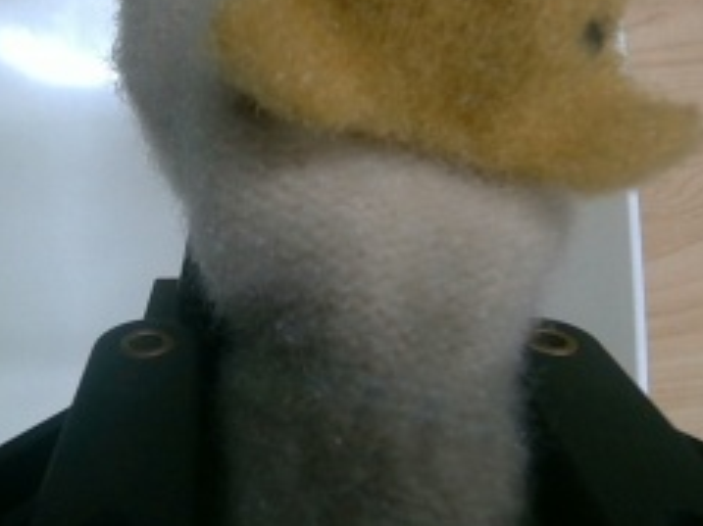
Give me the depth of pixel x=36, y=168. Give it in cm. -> About 21.7 cm
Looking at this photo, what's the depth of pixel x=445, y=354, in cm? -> About 6.6 cm
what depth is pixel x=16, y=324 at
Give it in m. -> About 0.212 m
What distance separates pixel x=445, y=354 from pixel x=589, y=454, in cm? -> About 1.6 cm
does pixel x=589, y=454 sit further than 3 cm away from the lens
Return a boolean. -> True
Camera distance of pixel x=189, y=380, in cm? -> About 7.1 cm
